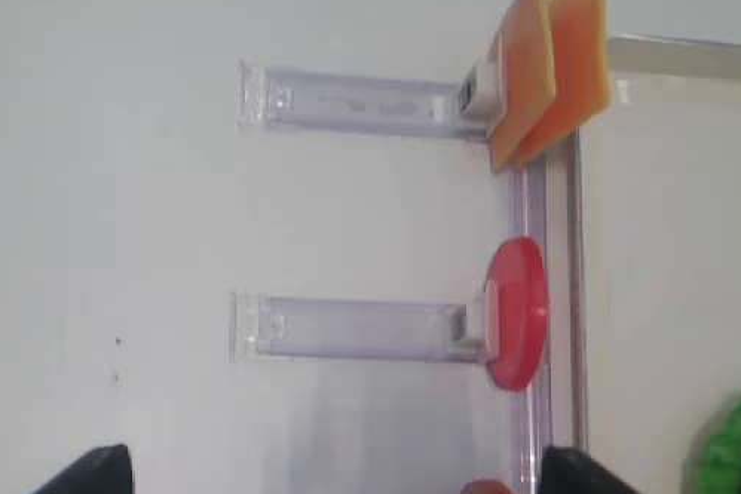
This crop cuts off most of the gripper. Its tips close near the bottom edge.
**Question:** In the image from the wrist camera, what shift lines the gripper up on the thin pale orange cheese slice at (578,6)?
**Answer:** 13.1 cm right / 7.6 cm up

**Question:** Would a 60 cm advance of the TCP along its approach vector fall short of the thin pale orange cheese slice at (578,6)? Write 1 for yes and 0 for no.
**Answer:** 0

